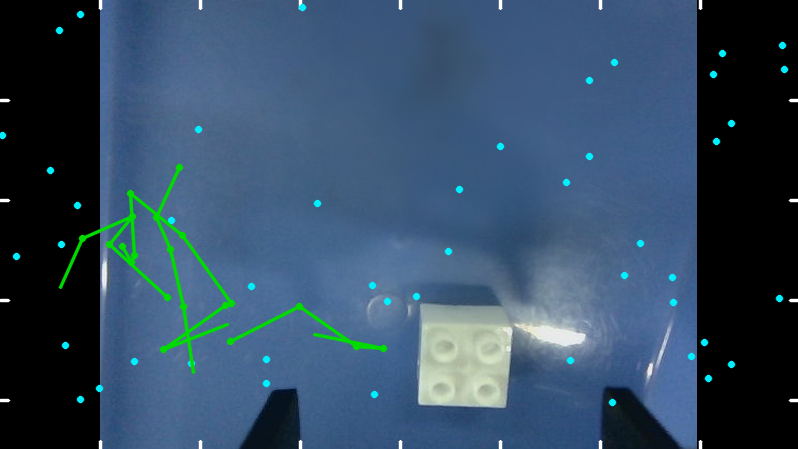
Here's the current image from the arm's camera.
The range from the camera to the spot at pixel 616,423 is 13.4 centimetres.
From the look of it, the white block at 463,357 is 17.3 centimetres from the camera.
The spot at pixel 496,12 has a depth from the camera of 16.6 centimetres.
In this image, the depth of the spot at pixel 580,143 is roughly 17.5 centimetres.
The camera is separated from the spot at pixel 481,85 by 17.2 centimetres.
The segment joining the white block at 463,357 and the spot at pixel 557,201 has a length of 6.5 centimetres.
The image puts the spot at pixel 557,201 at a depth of 18.0 centimetres.
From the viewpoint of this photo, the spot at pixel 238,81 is 17.3 centimetres away.
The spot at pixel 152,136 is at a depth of 17.8 centimetres.
